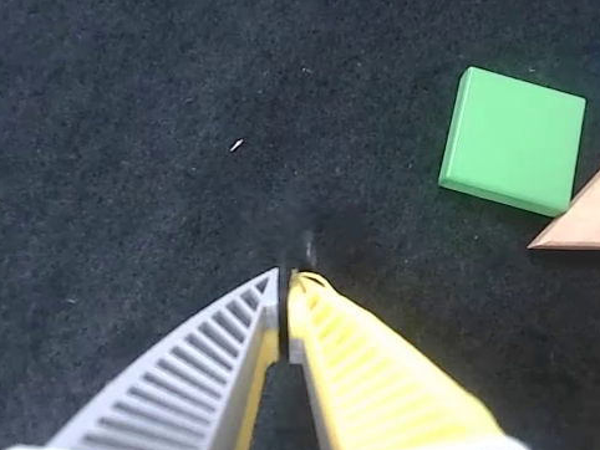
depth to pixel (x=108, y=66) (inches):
6.5
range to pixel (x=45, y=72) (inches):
6.5
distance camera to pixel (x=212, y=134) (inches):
6.3
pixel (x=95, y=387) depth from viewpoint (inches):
5.8
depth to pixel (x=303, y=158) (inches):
6.3
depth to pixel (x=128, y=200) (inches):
6.2
